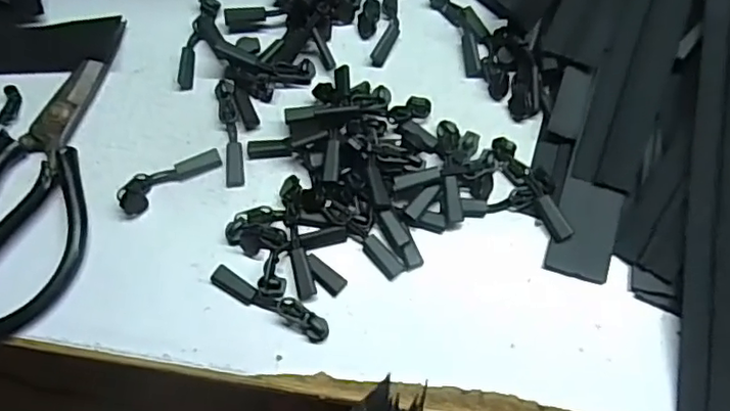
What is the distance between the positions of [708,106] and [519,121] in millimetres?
90

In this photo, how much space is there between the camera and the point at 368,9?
0.36m

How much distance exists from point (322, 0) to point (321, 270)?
0.15 metres

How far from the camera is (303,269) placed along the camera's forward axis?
0.978 ft

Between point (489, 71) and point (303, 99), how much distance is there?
0.10 m

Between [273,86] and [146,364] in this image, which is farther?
[273,86]

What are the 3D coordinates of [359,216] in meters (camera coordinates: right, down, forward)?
(-0.003, 0.005, 0.306)

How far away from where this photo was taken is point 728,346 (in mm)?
278

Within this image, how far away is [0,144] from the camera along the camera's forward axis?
1.056 feet

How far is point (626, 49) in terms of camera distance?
1.045 ft

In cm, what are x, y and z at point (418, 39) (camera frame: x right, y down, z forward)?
(3.1, -9.7, 35.7)

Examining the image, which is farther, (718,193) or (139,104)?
(139,104)

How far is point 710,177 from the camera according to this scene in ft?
0.96

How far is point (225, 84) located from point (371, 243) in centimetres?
12.3

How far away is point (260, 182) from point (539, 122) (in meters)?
0.15

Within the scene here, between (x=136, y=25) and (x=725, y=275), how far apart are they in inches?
13.36

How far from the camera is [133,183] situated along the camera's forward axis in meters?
0.32

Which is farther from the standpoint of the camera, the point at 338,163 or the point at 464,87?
the point at 464,87

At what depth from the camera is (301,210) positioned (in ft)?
1.01

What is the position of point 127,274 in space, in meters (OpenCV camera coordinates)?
(-0.119, 0.035, 0.306)

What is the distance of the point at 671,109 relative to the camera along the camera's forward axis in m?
0.31
